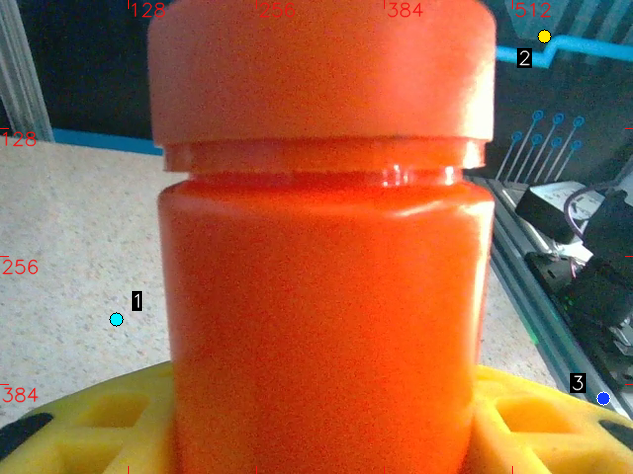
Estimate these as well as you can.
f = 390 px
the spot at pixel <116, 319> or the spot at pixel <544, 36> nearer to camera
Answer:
spot at pixel <116, 319>
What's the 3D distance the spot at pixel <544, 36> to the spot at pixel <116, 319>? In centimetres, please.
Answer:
66.4
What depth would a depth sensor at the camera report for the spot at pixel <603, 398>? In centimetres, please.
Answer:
35.7
